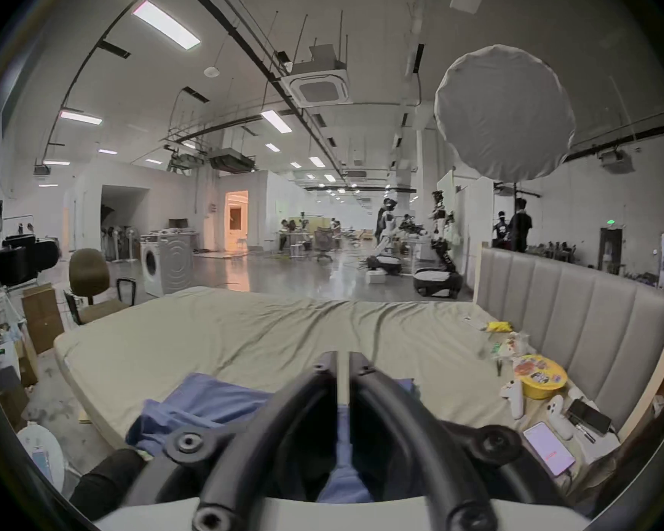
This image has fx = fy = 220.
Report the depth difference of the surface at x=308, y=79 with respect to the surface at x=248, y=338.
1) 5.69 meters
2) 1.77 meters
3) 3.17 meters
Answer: 2
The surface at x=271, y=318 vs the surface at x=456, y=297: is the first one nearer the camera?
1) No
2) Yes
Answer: 2
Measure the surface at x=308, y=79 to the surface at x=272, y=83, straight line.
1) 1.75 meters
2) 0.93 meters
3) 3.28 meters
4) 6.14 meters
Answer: 2
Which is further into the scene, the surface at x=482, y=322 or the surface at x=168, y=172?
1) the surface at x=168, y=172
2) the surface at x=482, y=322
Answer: 1
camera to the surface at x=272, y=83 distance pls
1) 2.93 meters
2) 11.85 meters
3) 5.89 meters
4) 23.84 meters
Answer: 1
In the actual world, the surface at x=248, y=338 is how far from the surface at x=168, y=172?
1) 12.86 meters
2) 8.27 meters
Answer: 2
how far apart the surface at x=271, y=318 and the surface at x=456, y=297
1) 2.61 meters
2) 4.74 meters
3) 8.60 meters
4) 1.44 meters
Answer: 1
